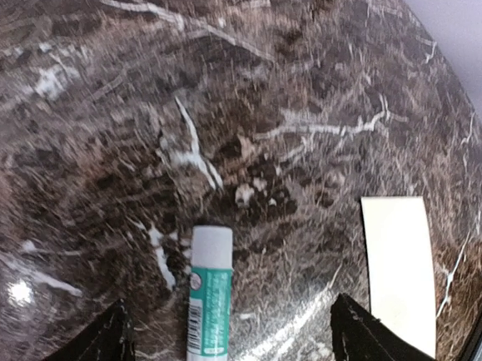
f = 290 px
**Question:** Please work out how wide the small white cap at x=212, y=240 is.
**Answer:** That'd be about 2.3 centimeters.

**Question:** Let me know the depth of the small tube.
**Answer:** Looks like 14.7 centimeters.

